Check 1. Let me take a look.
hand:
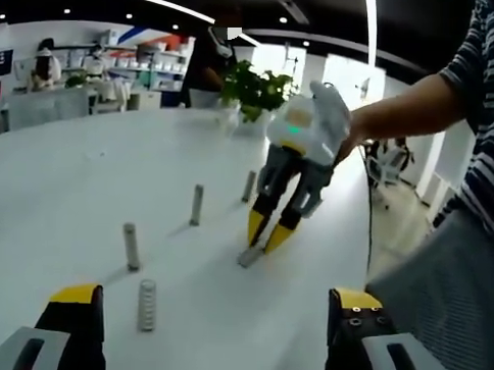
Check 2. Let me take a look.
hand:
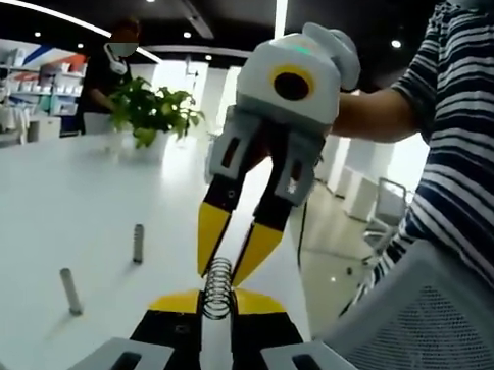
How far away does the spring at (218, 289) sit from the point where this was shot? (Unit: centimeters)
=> 11.5 centimetres.
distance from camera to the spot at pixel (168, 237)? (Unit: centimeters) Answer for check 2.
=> 33.6 centimetres.
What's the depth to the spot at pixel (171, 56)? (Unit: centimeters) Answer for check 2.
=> 461.9 centimetres.
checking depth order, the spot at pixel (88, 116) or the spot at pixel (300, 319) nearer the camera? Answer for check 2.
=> The spot at pixel (300, 319).
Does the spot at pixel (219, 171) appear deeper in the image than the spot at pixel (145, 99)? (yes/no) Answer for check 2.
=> No.
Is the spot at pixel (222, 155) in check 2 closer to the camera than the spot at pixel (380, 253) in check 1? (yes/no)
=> Yes.
